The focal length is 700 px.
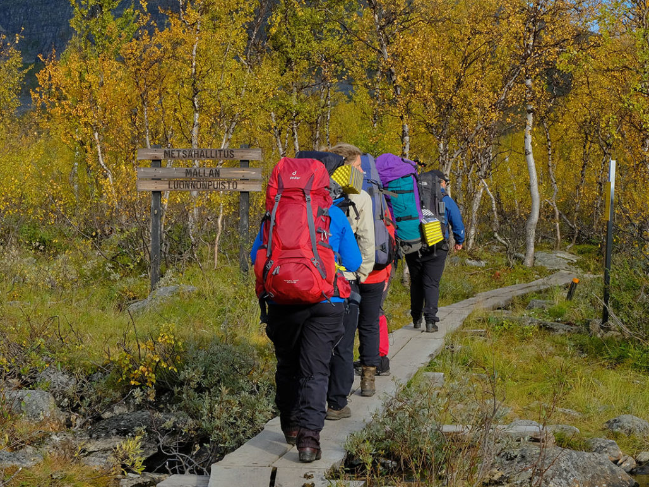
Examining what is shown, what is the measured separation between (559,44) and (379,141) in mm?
9582

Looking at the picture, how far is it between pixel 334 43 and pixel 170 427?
25.6 metres

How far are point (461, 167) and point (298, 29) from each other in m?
10.0

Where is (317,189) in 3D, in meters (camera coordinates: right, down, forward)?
(-0.05, -0.38, 5.00)

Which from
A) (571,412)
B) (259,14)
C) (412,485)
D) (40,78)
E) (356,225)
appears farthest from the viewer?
(259,14)

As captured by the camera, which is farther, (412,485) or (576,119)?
(576,119)

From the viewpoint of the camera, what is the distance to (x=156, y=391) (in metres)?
8.32

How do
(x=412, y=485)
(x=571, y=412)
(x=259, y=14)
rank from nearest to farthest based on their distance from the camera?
(x=412, y=485) → (x=571, y=412) → (x=259, y=14)

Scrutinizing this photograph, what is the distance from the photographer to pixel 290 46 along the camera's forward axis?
32.0 m

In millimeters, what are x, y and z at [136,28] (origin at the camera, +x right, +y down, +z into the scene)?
(-7468, -8529, 27353)

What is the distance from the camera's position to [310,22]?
31988 mm

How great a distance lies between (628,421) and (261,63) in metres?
24.8

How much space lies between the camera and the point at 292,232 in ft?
16.0

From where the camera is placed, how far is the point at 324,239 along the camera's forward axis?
508cm

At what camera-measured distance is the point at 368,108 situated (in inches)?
1327

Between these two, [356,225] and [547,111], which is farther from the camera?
[547,111]

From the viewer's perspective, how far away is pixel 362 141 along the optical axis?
35.9 m

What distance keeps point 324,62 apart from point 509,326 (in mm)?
21966

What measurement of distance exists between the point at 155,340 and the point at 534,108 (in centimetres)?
1713

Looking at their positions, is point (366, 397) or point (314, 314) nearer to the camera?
point (314, 314)

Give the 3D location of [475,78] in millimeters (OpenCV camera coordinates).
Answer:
(4665, -5128, 21972)

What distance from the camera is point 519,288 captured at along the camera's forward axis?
666 inches

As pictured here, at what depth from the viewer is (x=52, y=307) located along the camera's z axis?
10263 millimetres
